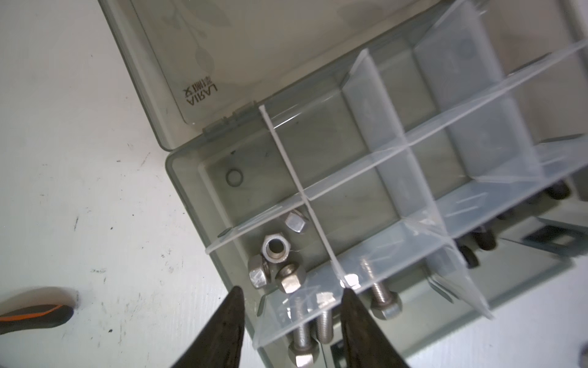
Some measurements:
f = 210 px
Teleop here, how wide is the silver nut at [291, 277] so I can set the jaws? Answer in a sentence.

The silver nut at [291, 277] measures 2.4 centimeters across.

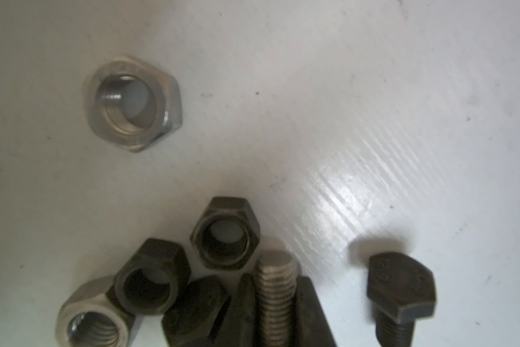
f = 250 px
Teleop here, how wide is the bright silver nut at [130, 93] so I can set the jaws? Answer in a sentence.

The bright silver nut at [130, 93] measures 2.7 centimeters across.

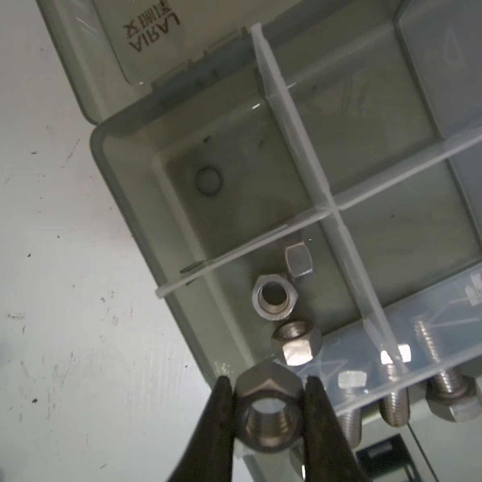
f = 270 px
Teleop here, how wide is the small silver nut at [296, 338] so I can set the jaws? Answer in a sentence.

The small silver nut at [296, 338] measures 2.6 centimeters across.

